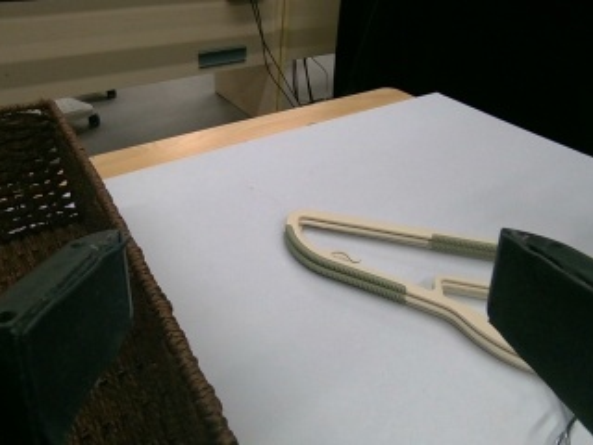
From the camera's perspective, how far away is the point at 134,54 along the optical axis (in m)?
1.36

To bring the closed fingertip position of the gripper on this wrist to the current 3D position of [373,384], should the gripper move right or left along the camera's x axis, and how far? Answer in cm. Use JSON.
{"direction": "right", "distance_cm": 5.0}

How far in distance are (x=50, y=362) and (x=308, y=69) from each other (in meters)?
2.16

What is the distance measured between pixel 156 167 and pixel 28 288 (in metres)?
0.42

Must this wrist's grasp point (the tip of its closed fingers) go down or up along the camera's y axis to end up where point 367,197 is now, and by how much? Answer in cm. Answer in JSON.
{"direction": "up", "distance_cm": 3.5}

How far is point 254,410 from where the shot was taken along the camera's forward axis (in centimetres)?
25.1

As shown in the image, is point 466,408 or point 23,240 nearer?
point 466,408

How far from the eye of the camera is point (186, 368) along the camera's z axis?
0.14 m

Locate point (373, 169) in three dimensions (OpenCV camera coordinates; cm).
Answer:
(9.3, -6.4, 49.8)

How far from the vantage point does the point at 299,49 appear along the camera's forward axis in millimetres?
1753

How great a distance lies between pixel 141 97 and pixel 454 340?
2.14 meters

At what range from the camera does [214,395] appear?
0.13m

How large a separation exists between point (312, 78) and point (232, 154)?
5.621 feet

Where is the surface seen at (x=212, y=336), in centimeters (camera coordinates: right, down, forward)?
(-6.2, 8.3, 29.0)

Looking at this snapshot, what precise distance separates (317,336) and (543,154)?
45.1cm

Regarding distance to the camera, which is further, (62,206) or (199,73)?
(199,73)

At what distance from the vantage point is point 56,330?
63mm

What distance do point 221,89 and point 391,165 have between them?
184.0cm

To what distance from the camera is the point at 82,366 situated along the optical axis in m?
0.07

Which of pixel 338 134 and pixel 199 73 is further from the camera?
pixel 199 73

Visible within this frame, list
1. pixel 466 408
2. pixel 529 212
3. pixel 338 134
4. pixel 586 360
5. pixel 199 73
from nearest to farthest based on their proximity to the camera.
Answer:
pixel 586 360
pixel 466 408
pixel 529 212
pixel 338 134
pixel 199 73

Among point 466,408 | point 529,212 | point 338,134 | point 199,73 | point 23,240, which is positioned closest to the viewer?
point 466,408

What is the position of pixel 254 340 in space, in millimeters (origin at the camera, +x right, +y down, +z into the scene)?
(-31, 86, 291)

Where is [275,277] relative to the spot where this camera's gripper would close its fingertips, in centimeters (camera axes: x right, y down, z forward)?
(-2.0, 3.9, 22.8)

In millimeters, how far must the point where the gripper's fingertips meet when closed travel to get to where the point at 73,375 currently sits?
64

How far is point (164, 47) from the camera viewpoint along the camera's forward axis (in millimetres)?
1410

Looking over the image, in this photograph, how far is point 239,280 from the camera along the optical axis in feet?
1.10
